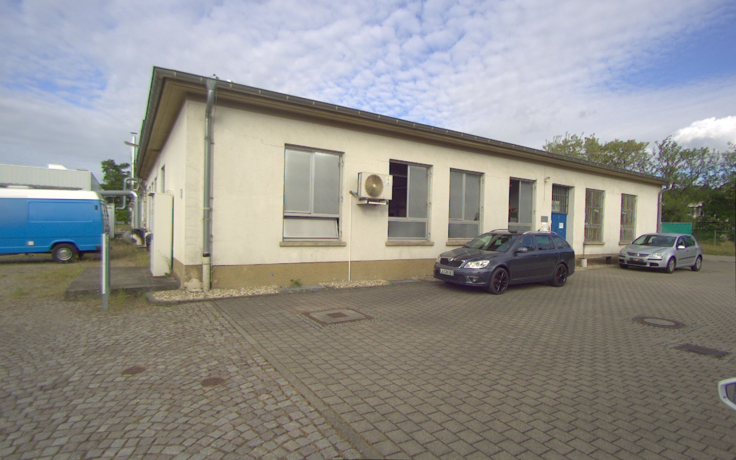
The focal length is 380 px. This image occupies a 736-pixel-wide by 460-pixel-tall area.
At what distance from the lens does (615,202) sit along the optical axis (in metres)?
17.8

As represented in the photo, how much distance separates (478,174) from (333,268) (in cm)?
618

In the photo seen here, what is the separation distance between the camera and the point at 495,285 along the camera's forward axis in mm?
8891

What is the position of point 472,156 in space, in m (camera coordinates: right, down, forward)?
(3.33, -2.42, 12.43)

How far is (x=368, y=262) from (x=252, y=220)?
3.32 meters

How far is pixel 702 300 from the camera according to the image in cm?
821

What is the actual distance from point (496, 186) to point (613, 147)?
42.5 metres

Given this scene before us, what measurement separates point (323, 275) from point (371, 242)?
1.66m

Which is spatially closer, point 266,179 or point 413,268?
point 266,179

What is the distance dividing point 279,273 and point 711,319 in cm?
855

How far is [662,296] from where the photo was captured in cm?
847

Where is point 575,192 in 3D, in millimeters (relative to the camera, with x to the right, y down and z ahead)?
(8600, -1617, 15853)

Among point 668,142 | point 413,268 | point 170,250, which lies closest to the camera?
point 170,250

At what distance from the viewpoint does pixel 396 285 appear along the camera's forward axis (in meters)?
9.14

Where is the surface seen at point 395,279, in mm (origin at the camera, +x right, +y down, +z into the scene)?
(626, 1171, 9782)

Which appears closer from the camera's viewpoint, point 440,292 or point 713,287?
point 440,292

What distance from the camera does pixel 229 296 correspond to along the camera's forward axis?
7.43 meters

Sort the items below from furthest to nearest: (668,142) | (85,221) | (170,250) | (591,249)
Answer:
(668,142)
(591,249)
(85,221)
(170,250)

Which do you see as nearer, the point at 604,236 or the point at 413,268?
the point at 413,268

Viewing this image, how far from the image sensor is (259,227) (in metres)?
8.68

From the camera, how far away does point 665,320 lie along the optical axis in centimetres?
665

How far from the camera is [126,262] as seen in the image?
12.7 m

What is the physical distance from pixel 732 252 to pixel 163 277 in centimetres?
3046
